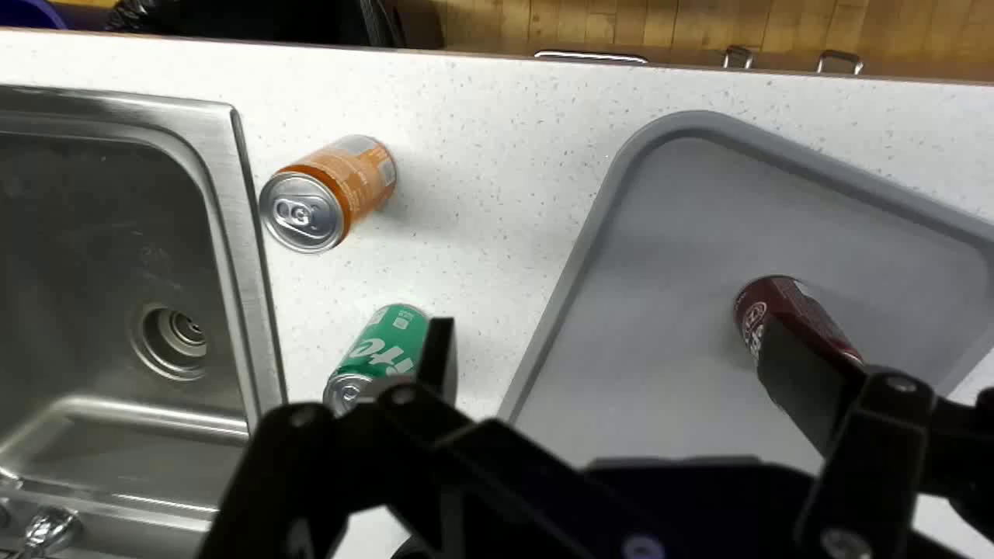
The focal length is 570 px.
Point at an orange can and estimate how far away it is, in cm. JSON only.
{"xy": [322, 192], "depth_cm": 34.0}
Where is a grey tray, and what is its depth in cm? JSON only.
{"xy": [726, 206], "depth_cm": 40.7}
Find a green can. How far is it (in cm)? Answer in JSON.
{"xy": [384, 354], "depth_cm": 41.4}
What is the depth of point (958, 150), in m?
0.374
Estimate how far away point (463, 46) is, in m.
1.210
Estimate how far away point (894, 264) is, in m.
0.408
